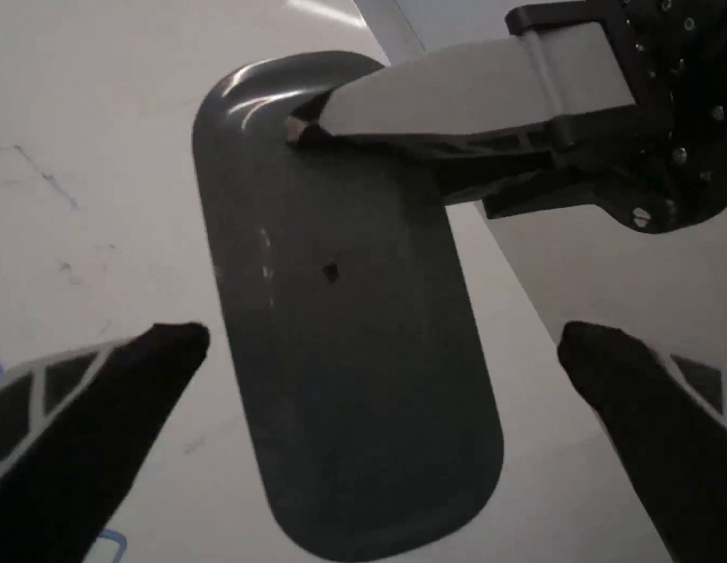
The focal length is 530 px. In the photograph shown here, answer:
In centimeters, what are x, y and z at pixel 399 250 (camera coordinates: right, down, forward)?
(0.9, -0.7, 12.8)

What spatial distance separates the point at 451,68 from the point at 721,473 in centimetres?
9.5

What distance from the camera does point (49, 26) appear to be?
27.9cm

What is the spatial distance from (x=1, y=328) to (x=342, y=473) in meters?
0.17

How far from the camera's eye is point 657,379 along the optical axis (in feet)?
0.27

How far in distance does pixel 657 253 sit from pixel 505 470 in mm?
1591

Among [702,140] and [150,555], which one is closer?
[702,140]

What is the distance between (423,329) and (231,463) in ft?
0.60

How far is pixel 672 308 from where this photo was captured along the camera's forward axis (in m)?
1.80

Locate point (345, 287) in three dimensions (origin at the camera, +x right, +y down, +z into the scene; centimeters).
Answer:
(-0.4, 0.2, 12.4)

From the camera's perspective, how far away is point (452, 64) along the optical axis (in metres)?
0.12

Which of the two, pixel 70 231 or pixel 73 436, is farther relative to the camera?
pixel 70 231

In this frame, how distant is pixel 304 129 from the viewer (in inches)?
4.73

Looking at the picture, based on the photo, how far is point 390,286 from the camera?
5.00 inches

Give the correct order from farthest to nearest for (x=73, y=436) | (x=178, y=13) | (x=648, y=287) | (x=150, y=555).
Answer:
(x=648, y=287), (x=178, y=13), (x=150, y=555), (x=73, y=436)

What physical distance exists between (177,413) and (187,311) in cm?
5.6

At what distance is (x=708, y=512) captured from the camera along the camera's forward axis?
7.0 cm

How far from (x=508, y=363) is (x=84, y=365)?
1.763 feet

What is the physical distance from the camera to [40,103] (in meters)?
0.26

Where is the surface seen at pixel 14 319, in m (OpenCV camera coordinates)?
(-0.147, 0.019, 0.214)

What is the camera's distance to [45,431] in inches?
2.82

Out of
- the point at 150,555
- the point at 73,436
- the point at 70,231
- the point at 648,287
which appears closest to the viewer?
the point at 73,436

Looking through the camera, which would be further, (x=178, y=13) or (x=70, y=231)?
(x=178, y=13)
